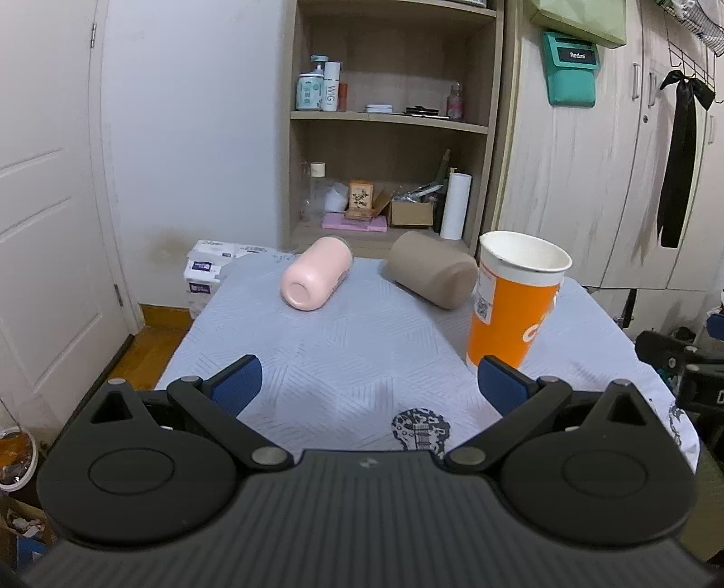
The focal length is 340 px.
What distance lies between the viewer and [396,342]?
36.8cm

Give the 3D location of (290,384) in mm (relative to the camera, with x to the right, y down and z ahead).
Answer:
(-70, 96, 297)

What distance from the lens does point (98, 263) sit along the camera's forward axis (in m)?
1.054

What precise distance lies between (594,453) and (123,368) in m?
1.579

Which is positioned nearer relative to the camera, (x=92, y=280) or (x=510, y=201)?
(x=510, y=201)

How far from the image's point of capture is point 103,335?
1103 mm

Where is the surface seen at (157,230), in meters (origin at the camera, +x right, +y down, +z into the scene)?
(-0.852, -0.203, 1.181)

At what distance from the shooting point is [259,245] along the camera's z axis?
48.07 inches

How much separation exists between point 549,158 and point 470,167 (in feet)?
0.733

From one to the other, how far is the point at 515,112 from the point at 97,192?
143.3 cm

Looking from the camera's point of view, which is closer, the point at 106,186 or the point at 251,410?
the point at 251,410

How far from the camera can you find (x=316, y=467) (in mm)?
57

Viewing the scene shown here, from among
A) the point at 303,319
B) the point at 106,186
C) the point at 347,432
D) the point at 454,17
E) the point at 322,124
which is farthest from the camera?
the point at 106,186

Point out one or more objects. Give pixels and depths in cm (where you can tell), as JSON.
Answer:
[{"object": "white door", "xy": [45, 226]}, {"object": "beige cup", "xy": [432, 275], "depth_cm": 41.4}, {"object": "pink cup", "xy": [317, 273], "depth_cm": 38.5}, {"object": "pale blue-grey cloth", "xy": [344, 362], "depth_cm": 33.2}]

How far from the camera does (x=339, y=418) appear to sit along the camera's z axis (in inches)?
10.52

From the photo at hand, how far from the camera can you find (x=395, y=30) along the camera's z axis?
80.6 centimetres

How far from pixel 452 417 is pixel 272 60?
1.125m

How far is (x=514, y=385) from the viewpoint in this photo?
0.103m
